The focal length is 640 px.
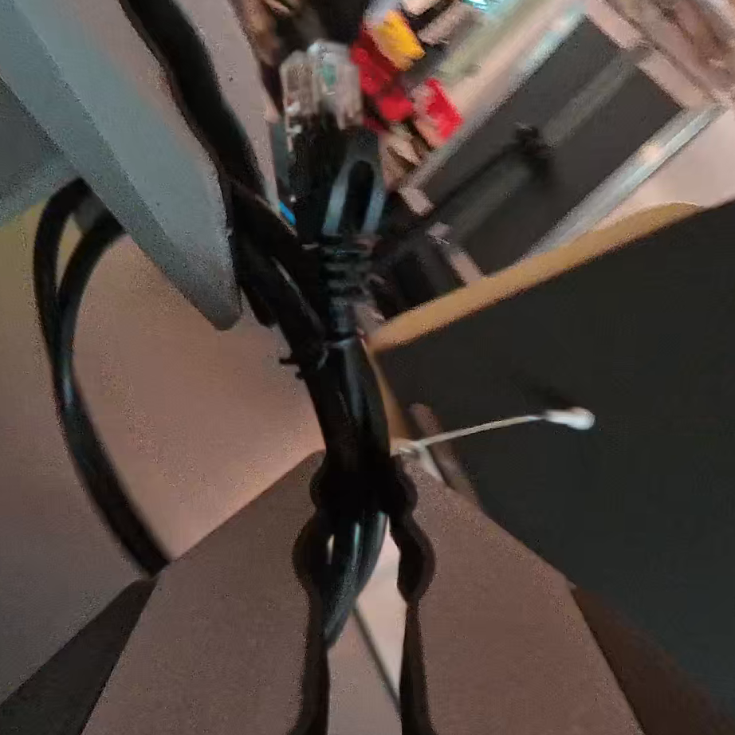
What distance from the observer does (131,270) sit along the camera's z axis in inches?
15.28

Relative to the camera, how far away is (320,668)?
7.5 centimetres

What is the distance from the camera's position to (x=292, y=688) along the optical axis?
0.071 meters

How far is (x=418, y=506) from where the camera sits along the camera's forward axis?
111mm

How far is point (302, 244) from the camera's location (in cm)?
12.8

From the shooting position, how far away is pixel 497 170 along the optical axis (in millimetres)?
830

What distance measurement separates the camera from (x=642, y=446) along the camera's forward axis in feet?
1.044
